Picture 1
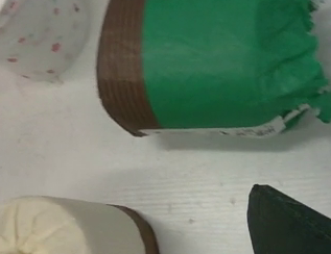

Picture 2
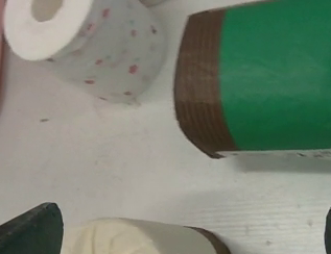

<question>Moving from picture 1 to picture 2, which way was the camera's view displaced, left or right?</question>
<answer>left</answer>
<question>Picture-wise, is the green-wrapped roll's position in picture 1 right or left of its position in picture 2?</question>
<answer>left</answer>
